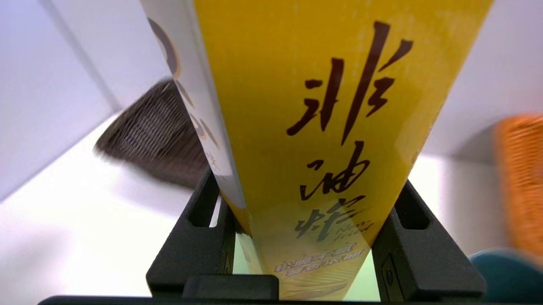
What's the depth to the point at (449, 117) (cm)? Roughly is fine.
approximately 35 cm

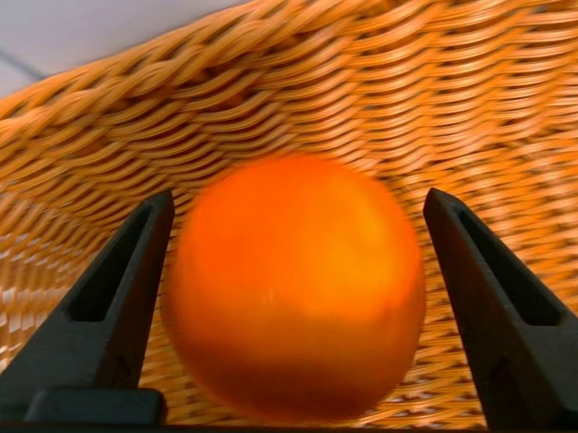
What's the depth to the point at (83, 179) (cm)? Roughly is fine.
approximately 14 cm

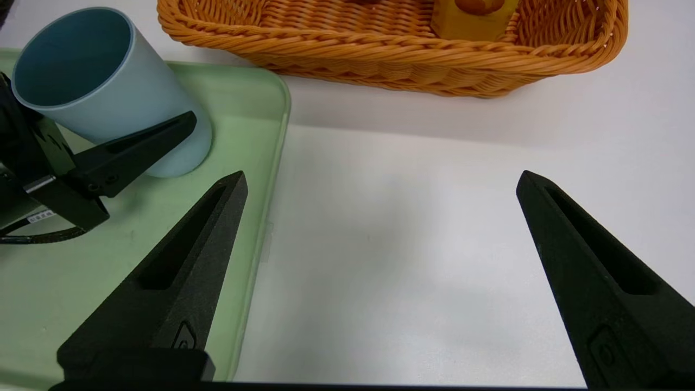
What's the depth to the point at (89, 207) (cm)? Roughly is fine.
approximately 20 cm

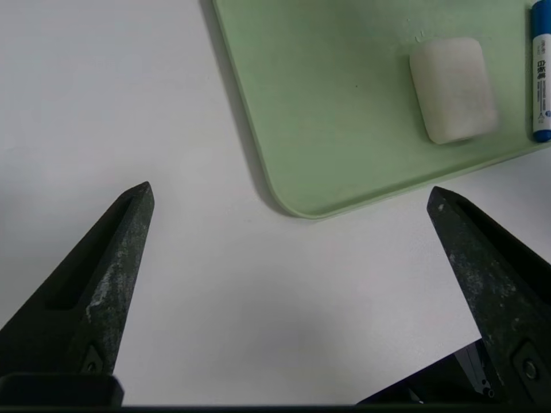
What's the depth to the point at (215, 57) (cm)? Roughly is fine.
approximately 27 cm

